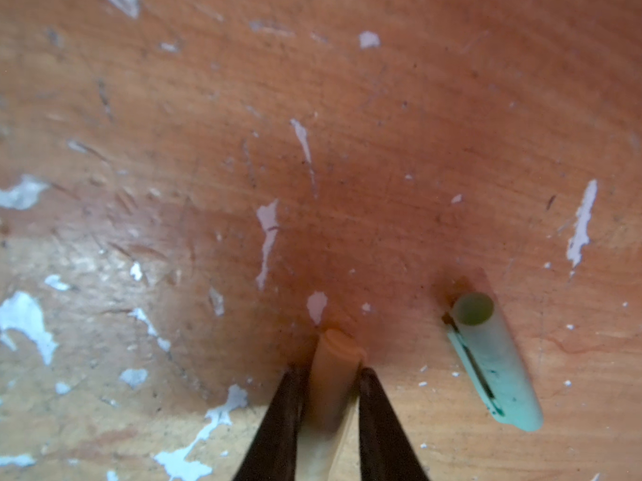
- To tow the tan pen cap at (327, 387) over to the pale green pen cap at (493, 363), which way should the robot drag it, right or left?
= right
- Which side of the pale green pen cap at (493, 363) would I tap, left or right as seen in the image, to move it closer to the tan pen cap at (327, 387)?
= right
